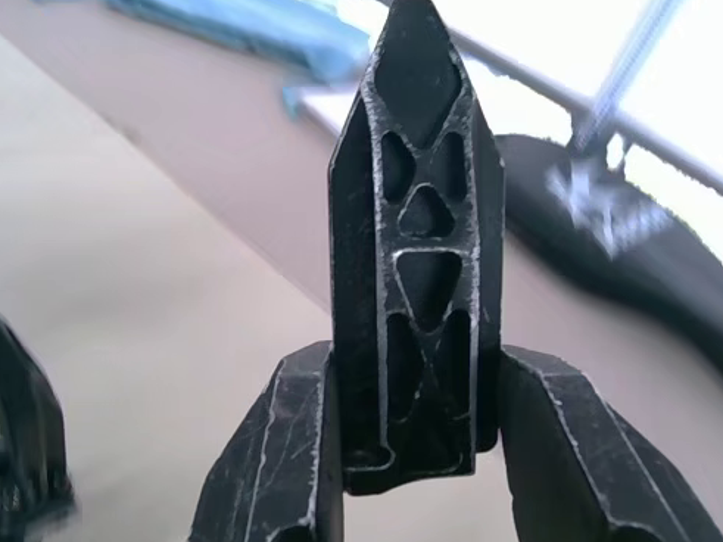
Q: Need to know the nearer one: the spot at pixel column 638, row 43 or the spot at pixel column 691, row 526. Answer in a sentence.
A: I'd say the spot at pixel column 691, row 526.
Q: Is the spot at pixel column 660, row 535 farther from the camera than the spot at pixel column 326, row 380?
A: No
Q: From this vantage point, how far off is the spot at pixel column 379, row 255 (cm)? Tell me briefly.
A: Close to 8.6 cm.
Q: Seen from the camera, which is farther off, the spot at pixel column 61, row 81 or the spot at pixel column 395, row 55? Answer in a sentence.
A: The spot at pixel column 61, row 81 sits farther back.
Q: Give an estimate of the distance between the spot at pixel column 660, row 535 and the spot at pixel column 61, row 81. In cm, please. Tell me briefly.
A: Straight line: 50.7 cm.
